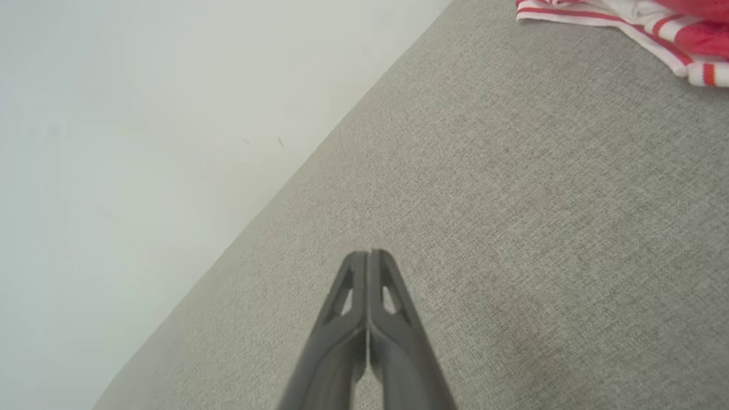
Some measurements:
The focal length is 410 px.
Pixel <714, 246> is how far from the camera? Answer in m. 0.122 m
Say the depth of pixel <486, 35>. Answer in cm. 29.6 cm
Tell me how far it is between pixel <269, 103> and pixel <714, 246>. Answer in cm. 56.6 cm
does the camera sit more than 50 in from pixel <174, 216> No
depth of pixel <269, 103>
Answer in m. 0.605 m
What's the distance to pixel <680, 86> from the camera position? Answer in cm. 15.9 cm
